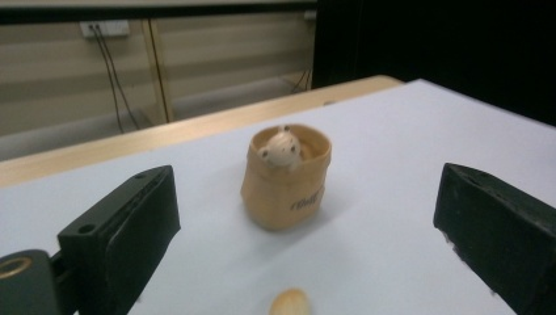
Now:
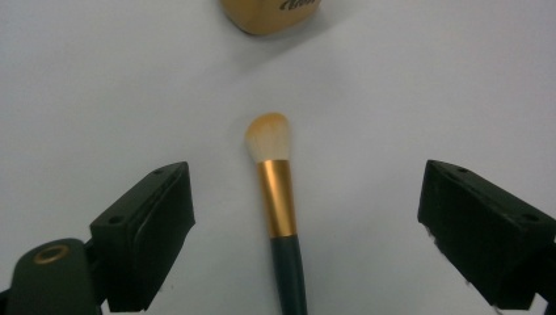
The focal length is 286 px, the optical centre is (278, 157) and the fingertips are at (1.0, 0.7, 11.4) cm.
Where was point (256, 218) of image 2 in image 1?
out of view
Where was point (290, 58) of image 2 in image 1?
[303, 245]
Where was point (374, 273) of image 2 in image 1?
out of view
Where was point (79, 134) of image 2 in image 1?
out of view
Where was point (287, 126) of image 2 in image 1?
[306, 298]
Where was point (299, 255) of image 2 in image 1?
out of view
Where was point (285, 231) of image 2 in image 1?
out of view
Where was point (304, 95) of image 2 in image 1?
[319, 272]
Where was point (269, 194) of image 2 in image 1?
out of view
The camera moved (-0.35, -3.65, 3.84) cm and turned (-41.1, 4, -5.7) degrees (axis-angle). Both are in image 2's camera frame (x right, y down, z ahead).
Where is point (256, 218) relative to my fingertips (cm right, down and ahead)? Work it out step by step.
In image 1: out of view, so can't triangulate
Depth: about 18.1 cm
Right of the camera = (x - centre x) * depth / focal length = (256 - 278) * 18.1 / 286 = -1.4 cm
Down from the camera = (y - centre y) * depth / focal length = (218 - 157) * 18.1 / 286 = 3.9 cm
From the fingertips = (right, down, depth) - fingertips = (-1.4, 3.9, 18.1) - (1.0, 0.7, 11.4) = (-2.4, 3.2, 6.7) cm
If I closed now, would that point be between the fingertips? no
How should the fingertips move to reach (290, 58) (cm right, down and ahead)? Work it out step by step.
In image 1: (303, 245)
Lens distortion: small
Corrected for the turn = (303, 245) rotated by (41.1, -4, 5.7) degrees = (284, 31)
Shift in y = 31 - 58 = -27 px
Pixels from centre = 31 - 157 = -126 px
Depth = (focal length * move down - pixels from centre * move ahead) / shift = (286 * (-3.65) - (-126) * 3.84) / (-27) = (-1043.9 - (-483.84)) / (-27) = -560.06 / (-27) = 20.7 cm
Right of the camera = (x - centre x) * depth / focal length = (290 - 278) * 20.7 / 286 = 0.9 cm
Down from the camera = (y - centre y) * depth / focal length = (58 - 157) * 20.7 / 286 = -7.2 cm
From the fingertips = (right, down, depth) - fingertips = (0.9, -7.2, 20.7) - (1.0, 0.7, 11.4) = (-0.1, -7.9, 9.3) cm
If I closed now, would that point be between the fingertips? no
